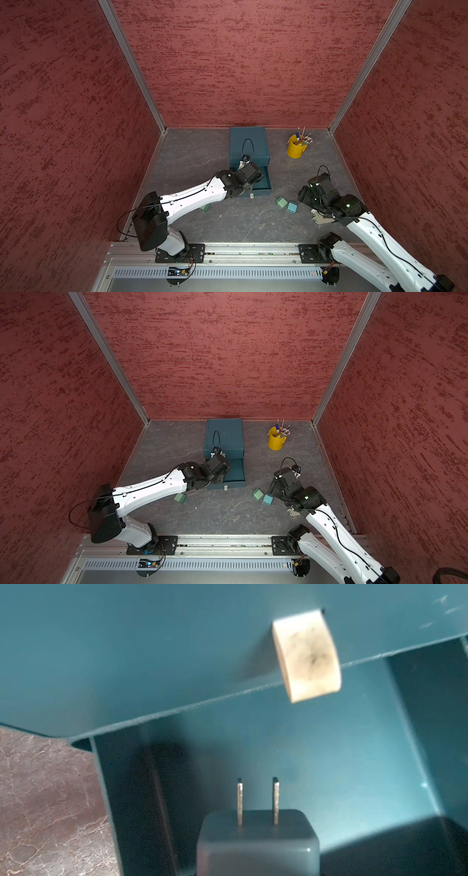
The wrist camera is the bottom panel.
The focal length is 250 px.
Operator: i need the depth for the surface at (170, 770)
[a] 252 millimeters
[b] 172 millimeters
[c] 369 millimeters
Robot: b
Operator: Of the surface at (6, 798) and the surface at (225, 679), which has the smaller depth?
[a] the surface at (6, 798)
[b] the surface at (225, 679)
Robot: b
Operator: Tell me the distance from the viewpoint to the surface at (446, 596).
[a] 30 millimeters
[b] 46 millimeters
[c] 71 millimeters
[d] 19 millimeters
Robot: c
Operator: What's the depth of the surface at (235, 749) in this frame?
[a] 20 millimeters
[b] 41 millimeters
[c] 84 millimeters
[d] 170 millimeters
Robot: d
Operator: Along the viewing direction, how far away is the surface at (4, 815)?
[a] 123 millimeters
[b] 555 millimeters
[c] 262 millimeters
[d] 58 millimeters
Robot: c
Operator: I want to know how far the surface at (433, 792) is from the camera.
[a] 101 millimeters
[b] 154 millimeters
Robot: b
